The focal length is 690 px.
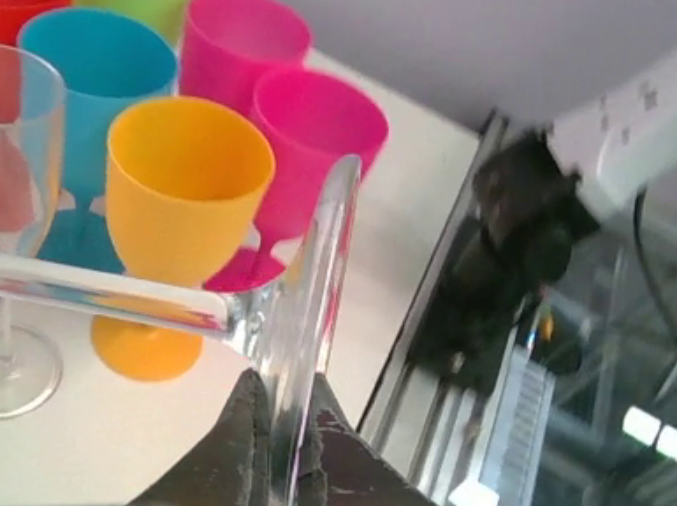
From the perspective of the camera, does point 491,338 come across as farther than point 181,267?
Yes

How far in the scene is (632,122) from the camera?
0.450m

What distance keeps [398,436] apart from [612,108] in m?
0.261

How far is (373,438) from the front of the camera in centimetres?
46.4

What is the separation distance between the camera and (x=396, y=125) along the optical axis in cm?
74.1

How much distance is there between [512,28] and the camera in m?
0.764

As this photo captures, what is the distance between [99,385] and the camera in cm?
41.8

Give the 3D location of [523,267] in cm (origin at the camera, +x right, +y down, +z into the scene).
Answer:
(12.9, 1.1, 49.2)

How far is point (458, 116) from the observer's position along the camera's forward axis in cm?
84.3

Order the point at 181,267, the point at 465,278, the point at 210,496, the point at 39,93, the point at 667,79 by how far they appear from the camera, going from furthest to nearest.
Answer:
the point at 465,278, the point at 667,79, the point at 181,267, the point at 39,93, the point at 210,496

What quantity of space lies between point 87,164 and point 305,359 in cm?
31.3

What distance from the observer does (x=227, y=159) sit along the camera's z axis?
38.2 centimetres

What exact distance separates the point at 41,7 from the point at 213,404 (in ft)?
0.844

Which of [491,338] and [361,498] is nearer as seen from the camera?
[361,498]

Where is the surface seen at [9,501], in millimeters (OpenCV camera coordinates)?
(-179, 135, 352)

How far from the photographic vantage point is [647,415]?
0.677 metres

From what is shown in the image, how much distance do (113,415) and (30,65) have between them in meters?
0.220

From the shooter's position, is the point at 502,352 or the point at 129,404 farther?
the point at 502,352

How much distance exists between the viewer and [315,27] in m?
0.836

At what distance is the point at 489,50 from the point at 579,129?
345 mm

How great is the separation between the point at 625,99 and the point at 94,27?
1.095 ft

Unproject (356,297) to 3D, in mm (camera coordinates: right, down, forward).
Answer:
(13, 36, 549)

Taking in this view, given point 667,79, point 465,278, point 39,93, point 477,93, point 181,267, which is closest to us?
point 39,93
